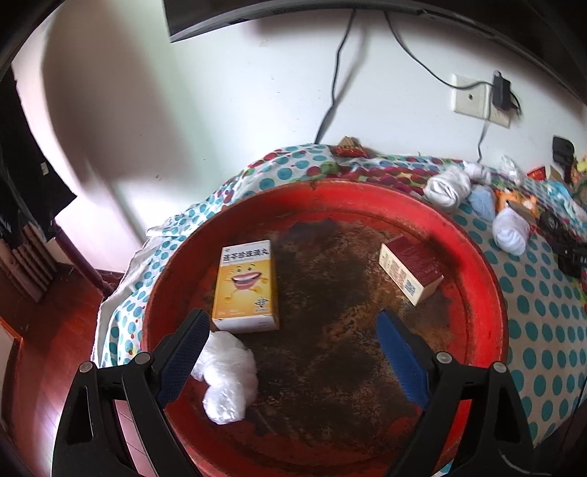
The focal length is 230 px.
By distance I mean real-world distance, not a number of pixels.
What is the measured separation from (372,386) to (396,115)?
1.490 ft

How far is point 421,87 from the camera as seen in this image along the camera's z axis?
30.0 cm

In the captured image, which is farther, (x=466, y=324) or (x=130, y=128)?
(x=130, y=128)

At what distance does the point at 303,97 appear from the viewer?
36.8 cm

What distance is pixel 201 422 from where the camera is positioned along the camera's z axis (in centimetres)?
12.6

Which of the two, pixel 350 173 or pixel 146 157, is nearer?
pixel 350 173

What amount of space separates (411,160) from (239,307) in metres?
0.42

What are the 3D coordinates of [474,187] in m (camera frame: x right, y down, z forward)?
(0.287, -0.098, 0.262)

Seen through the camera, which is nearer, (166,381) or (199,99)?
(166,381)

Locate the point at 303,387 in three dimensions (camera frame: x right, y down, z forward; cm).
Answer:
(0.9, 10.6, 15.0)

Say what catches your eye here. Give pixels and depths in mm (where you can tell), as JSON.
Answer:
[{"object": "yellow medicine box", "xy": [247, 286], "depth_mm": 189}, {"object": "crumpled white plastic bag", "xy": [228, 378], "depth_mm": 127}, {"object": "dark red box", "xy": [411, 273], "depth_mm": 175}, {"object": "round red tray", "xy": [488, 294]}]

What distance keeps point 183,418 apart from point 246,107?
50.1cm

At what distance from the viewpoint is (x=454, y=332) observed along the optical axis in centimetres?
15.4

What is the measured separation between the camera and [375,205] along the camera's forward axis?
0.28 m

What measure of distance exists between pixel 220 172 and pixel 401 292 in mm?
487

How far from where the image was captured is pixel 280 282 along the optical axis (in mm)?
226

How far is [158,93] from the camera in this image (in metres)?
0.37

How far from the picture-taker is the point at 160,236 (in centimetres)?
56.4
